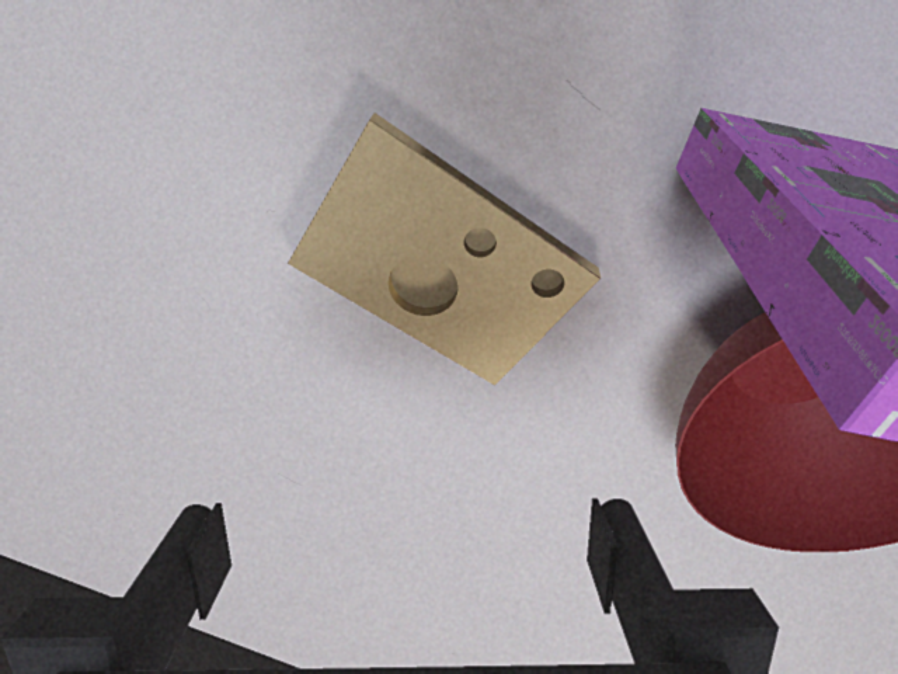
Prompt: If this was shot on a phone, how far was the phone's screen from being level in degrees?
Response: 36

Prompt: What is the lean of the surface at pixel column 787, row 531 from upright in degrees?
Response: 14

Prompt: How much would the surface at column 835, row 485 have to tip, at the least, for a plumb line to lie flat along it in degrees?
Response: 32

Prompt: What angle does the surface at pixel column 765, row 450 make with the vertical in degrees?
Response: 39

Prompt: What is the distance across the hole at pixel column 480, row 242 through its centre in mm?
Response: 14

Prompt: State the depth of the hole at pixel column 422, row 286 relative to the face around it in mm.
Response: 7

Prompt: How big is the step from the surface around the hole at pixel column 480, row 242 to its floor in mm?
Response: 6

